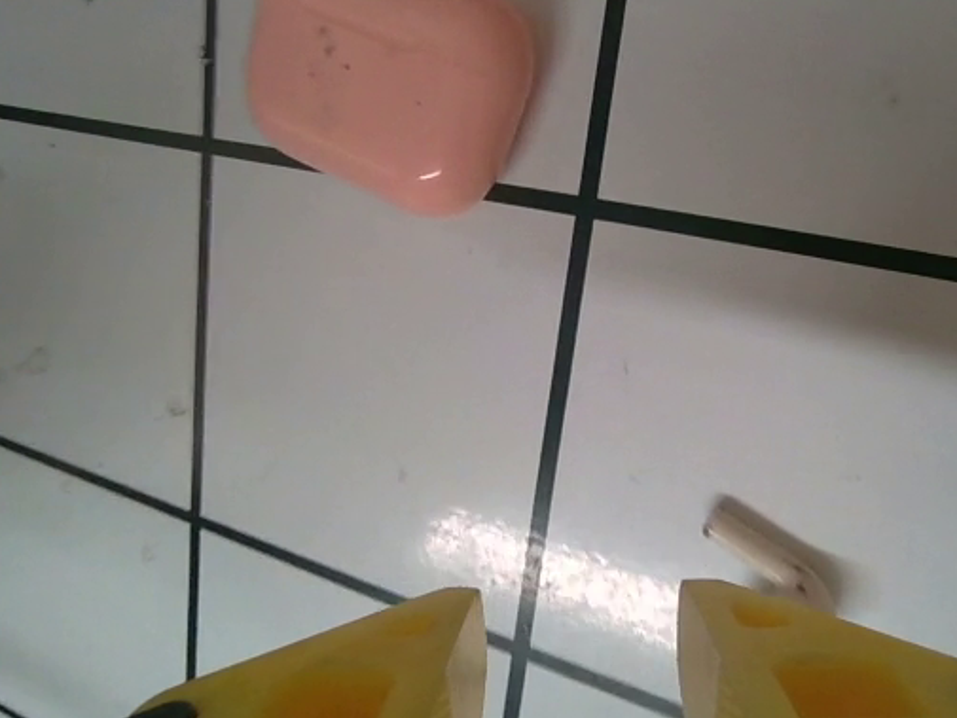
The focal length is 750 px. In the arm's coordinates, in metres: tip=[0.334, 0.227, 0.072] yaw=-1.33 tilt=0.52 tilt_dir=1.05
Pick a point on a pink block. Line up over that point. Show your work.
Pink block: pixel (387, 65)
Spot straight below the gripper: (692, 488)
Error right in the picture ≈ -0.049 m
Error up in the picture ≈ 0.081 m
Picture right, in the arm's axes = (cos(yaw), sin(yaw)) = (cos(-1.33), sin(-1.33)) = (0.238, -0.971)
Picture up, in the arm's axes = (-sin(yaw), cos(yaw)) = (0.971, 0.238)
Move = error right · picture right + error up · picture up = -0.049 · (0.238, -0.971) + 0.081 · (0.971, 0.238) = (0.067, 0.067) m
New position = tip + move = (0.334, 0.227) + (0.067, 0.067) = (0.401, 0.294) m
Distance to move = √(0.067² + 0.067²) = 0.095 m
Lined up before the move (within 0.02 m)? 0.095 ≥ 0.02, so no
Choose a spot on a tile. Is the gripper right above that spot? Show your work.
Tile: pixel (76, 224)
Spot straight below the gripper: (692, 488)
Error right in the picture ≈ -0.169 m
Error up in the picture ≈ 0.058 m
Picture right, in the arm's axes = (cos(yaw), sin(yaw)) = (cos(-1.33), sin(-1.33)) = (0.238, -0.971)
Picture up, in the arm's axes = (-sin(yaw), cos(yaw)) = (0.971, 0.238)
Move = error right · picture right + error up · picture up = -0.169 · (0.238, -0.971) + 0.058 · (0.971, 0.238) = (0.016, 0.178) m
New position = tip + move = (0.334, 0.227) + (0.016, 0.178) = (0.350, 0.405) m
Distance to move = √(0.016² + 0.178²) = 0.179 m
Lined up (within 0.02 m)? 0.179 ≥ 0.02, so no
